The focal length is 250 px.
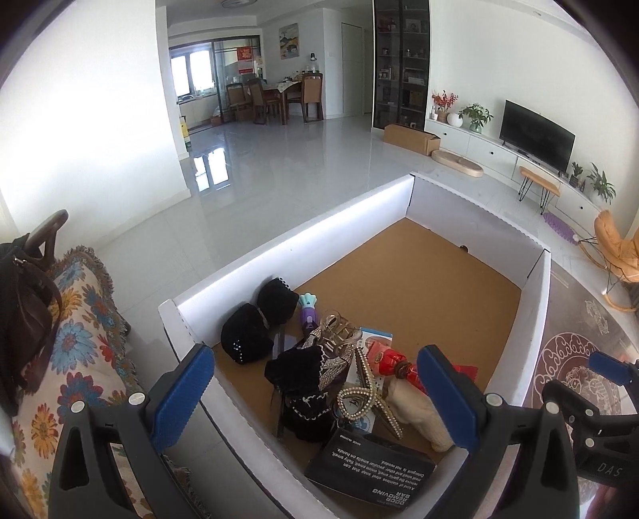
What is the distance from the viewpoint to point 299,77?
2.99m

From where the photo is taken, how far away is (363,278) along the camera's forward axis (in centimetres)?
37.3

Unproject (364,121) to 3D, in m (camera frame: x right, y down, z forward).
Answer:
(0.860, -2.603, 3.465)

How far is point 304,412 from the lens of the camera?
8.00 inches

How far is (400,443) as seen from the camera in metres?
0.20

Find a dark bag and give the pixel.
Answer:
[20, 304]

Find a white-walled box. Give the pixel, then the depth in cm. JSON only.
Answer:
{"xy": [304, 240], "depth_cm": 31.8}

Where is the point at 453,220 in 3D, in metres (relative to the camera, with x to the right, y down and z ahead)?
(0.272, -0.109, 0.414)

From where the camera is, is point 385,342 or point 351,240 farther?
point 351,240

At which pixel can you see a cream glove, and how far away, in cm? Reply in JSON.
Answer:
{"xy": [419, 415], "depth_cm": 19.5}

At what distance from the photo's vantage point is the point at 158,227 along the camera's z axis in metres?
1.49

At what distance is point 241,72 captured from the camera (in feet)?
11.67

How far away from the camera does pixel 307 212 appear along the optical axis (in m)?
1.53

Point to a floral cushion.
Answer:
(76, 351)

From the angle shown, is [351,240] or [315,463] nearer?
[315,463]

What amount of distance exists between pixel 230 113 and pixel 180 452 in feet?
16.78

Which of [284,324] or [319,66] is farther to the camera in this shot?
[319,66]

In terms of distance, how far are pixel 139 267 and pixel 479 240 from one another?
1.58m

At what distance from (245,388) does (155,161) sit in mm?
1773

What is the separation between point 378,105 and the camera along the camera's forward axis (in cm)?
267.1

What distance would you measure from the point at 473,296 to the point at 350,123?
395.4cm

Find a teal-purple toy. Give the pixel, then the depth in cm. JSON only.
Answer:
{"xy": [308, 308], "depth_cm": 32.5}

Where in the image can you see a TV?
[537, 140]
